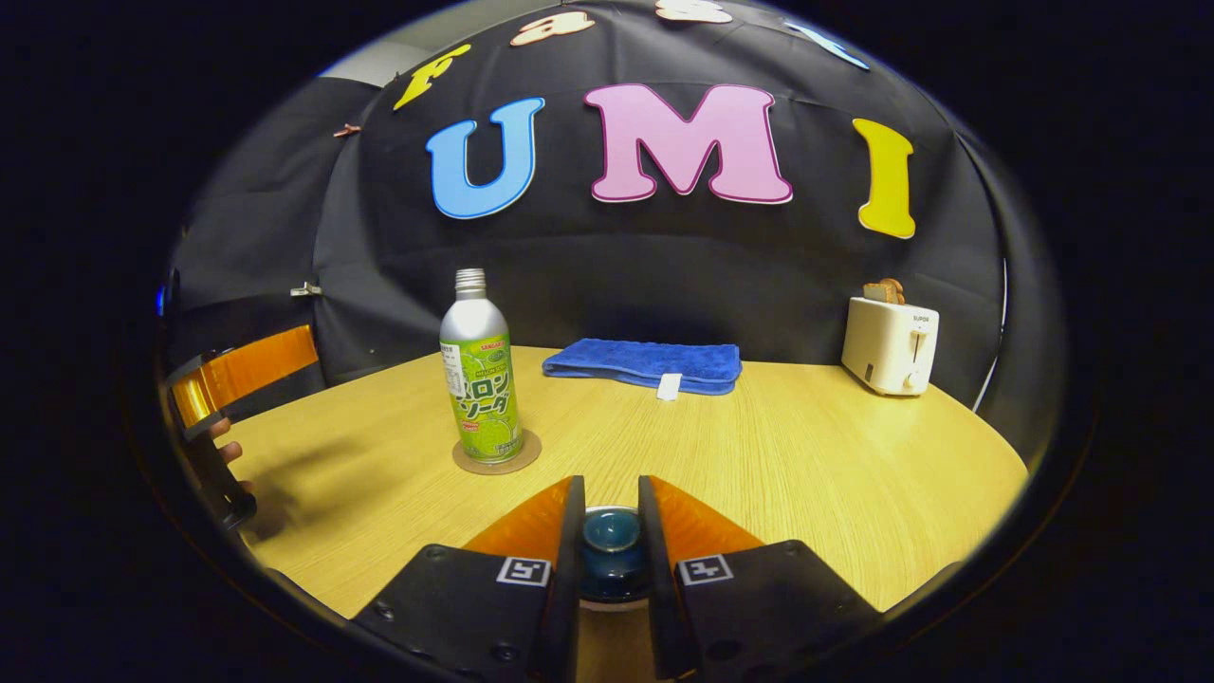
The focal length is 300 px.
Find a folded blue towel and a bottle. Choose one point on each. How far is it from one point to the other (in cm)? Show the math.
Folded blue towel: pixel (646, 364), depth ≈ 57.5 cm
Bottle: pixel (481, 379), depth ≈ 25.1 cm
Difference in the image plane ≈ 18.4 cm
Depth difference = 57.5 − 25.1 = 32.4 cm
Straight-line distance = √(difference in the image plane² + depth difference²) = √(18.4² + 32.4²) = 37.3 cm
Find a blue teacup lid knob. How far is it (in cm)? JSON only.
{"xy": [611, 537], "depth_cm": 9.3}
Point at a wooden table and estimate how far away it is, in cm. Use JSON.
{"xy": [807, 455], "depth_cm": 26.2}
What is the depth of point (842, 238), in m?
0.44
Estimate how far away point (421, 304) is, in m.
0.76
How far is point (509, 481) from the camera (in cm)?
24.9
